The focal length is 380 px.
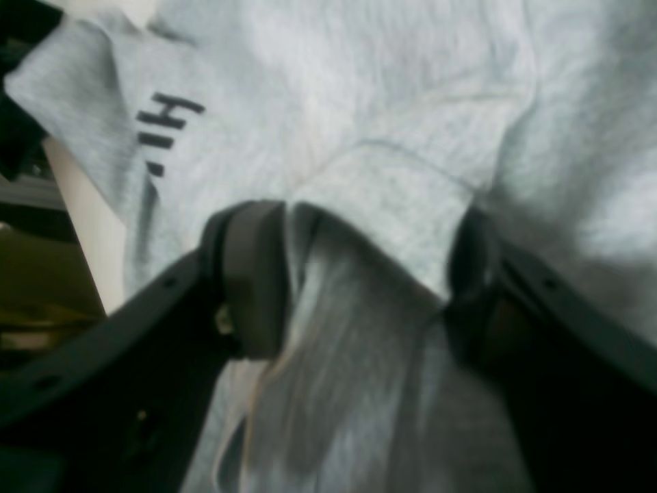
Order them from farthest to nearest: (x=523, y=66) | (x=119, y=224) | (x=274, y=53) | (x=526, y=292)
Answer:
(x=119, y=224) > (x=274, y=53) > (x=523, y=66) > (x=526, y=292)

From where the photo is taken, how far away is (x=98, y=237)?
32.0 centimetres

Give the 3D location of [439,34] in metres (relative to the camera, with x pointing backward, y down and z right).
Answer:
(-0.123, -0.071, 0.037)

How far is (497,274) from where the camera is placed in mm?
76

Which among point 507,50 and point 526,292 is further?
point 507,50

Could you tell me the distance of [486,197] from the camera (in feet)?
0.308

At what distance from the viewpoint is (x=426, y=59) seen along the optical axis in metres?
0.126

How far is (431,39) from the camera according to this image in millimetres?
125

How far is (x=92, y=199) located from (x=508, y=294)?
0.357 meters

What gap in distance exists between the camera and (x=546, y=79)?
0.100m

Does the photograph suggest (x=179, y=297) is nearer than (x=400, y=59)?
Yes

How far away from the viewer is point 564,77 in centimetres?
9.6

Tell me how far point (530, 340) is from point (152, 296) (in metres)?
0.074

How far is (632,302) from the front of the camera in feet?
0.264

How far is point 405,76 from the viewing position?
0.431ft

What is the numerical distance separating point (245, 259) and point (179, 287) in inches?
0.56

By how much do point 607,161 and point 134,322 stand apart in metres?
0.111

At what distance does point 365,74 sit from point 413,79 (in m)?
0.021

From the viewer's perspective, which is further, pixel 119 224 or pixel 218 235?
pixel 119 224

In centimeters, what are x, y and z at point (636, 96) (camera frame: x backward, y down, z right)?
(-8.4, -3.6, 7.5)

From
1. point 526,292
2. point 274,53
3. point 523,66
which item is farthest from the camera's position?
point 274,53

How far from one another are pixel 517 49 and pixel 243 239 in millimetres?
96

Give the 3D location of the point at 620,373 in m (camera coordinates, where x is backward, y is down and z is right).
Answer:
(-0.050, 0.018, 0.042)
